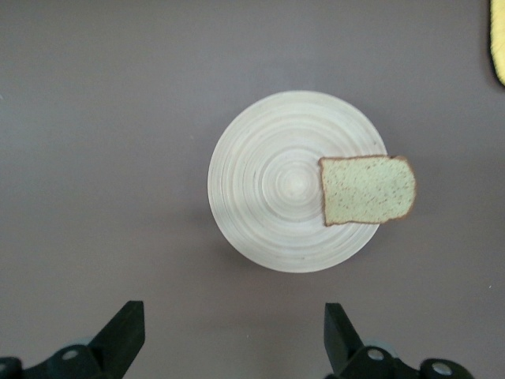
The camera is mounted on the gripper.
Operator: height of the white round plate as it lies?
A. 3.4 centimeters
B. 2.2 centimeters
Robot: A. 3.4 centimeters
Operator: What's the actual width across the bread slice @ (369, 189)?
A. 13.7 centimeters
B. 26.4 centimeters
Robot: A. 13.7 centimeters
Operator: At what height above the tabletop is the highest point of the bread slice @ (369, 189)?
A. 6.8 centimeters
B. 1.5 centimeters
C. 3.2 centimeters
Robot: A. 6.8 centimeters
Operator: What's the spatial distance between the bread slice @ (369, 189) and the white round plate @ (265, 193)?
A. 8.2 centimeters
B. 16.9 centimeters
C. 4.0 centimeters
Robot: B. 16.9 centimeters
